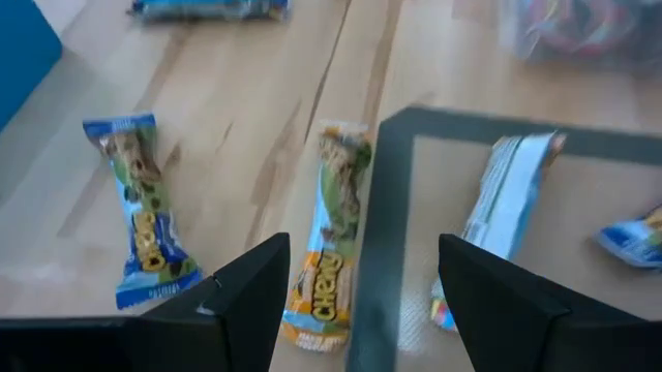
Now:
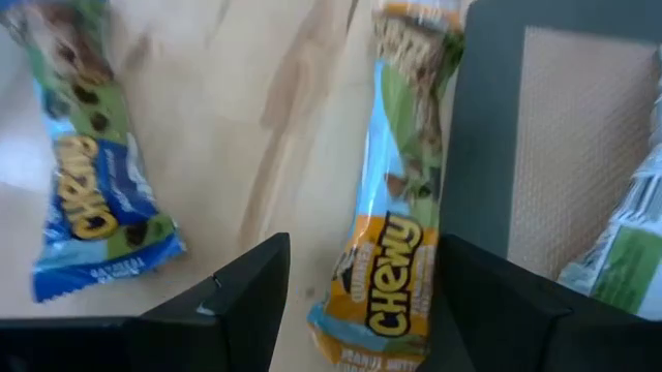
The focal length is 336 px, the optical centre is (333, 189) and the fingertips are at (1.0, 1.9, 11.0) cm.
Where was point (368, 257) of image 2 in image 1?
[311, 275]
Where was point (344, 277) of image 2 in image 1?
[299, 287]
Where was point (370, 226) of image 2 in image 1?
[313, 257]
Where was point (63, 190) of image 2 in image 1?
[137, 243]
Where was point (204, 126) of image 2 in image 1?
[214, 204]
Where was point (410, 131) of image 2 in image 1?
[336, 203]
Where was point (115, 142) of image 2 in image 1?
[164, 214]
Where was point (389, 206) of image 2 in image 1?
[323, 245]
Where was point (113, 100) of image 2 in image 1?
[161, 189]
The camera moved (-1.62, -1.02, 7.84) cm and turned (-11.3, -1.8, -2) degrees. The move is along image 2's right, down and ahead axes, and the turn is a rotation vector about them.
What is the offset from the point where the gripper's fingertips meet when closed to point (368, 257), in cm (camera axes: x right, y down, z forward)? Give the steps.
Match in image 1: (311, 275)
Lens distortion: small
Corrected for the turn = (311, 275) rotated by (11.3, 1.8, 2) degrees = (320, 206)
Disparity in y = 206 - 257 = -51 px
Pixels from centre = 206 - 189 = 17 px
Depth = (focal length * move down - pixels from centre * move ahead) / disparity = (336 * (-1.02) - 17 * 7.84) / (-51) = (-342.72 - 133.28) / (-51) = -476 / (-51) = 9.3 cm
Right of the camera = (x - centre x) * depth / focal length = (368 - 333) * 9.3 / 336 = 1.0 cm
Down from the camera = (y - centre y) * depth / focal length = (257 - 189) * 9.3 / 336 = 1.9 cm
Offset = (right, down, depth) - fingertips = (1.0, 1.9, 9.3) - (1.0, 1.9, 11.0) = (0.0, 0.0, -1.7) cm
Would the fingertips close on that exact spot? yes
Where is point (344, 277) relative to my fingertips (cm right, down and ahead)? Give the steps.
Match in image 1: (299, 287)
Lens distortion: small
Corrected for the turn = (299, 287) rotated by (11.3, 1.8, 2) degrees = (309, 217)
Disparity in y = 217 - 277 = -60 px
Pixels from centre = 217 - 189 = 28 px
Depth = (focal length * move down - pixels from centre * move ahead) / disparity = (336 * (-1.02) - 28 * 7.84) / (-60) = (-342.72 - 219.52) / (-60) = -562.24 / (-60) = 9.4 cm
Right of the camera = (x - centre x) * depth / focal length = (344 - 333) * 9.4 / 336 = 0.3 cm
Down from the camera = (y - centre y) * depth / focal length = (277 - 189) * 9.4 / 336 = 2.5 cm
Offset = (right, down, depth) - fingertips = (0.3, 2.5, 9.4) - (1.0, 1.9, 11.0) = (-0.7, 0.6, -1.6) cm
Would the fingertips close on that exact spot? yes
